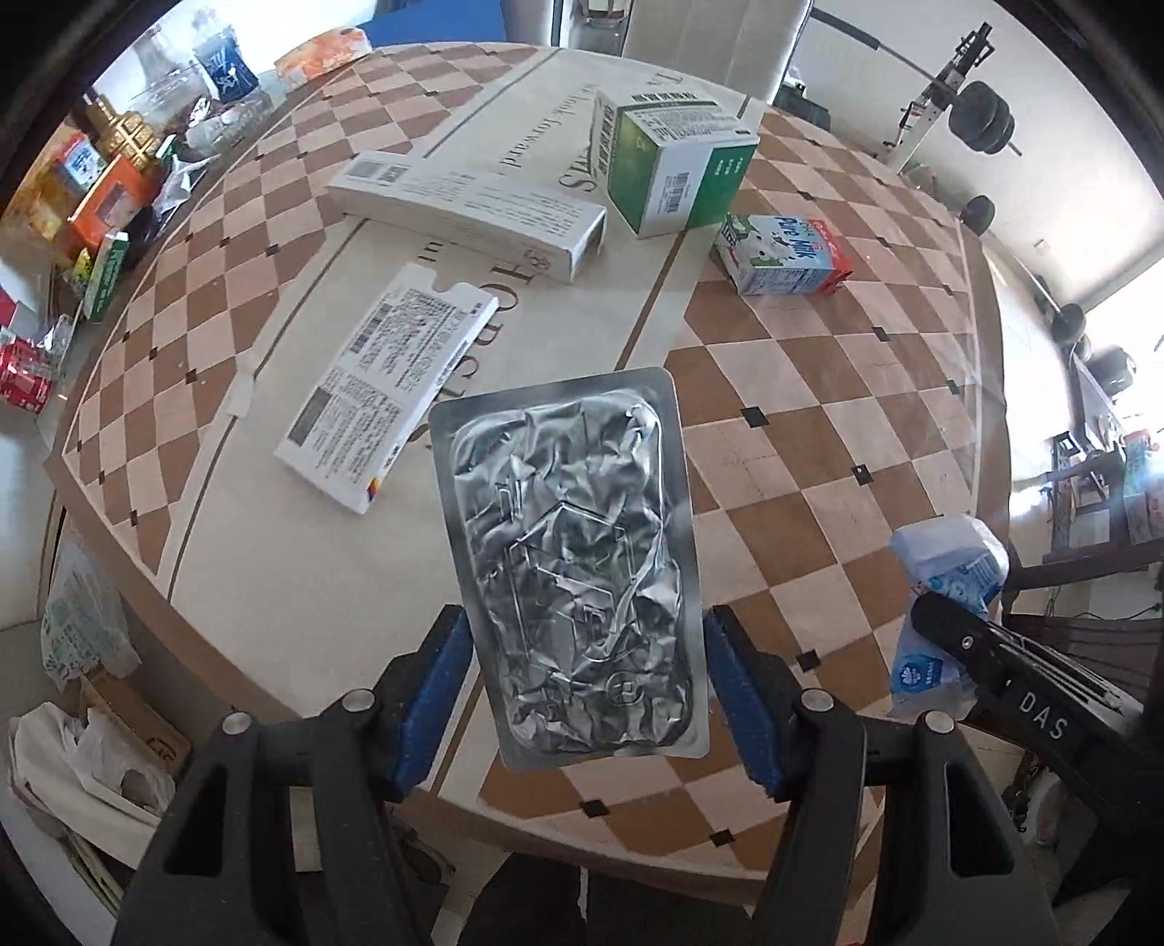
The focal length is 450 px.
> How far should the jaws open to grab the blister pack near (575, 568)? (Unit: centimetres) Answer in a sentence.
The width across the blister pack near (575, 568) works out to 6.4 cm.
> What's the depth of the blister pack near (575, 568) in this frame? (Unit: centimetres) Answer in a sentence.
From the viewpoint of this photo, the blister pack near (575, 568) is 11.5 cm away.
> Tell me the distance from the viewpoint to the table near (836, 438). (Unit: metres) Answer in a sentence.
From where the picture was taken, the table near (836, 438) is about 0.264 m away.
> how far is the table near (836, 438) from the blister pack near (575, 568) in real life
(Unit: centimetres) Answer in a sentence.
The distance of the blister pack near (575, 568) from the table near (836, 438) is about 23.5 cm.
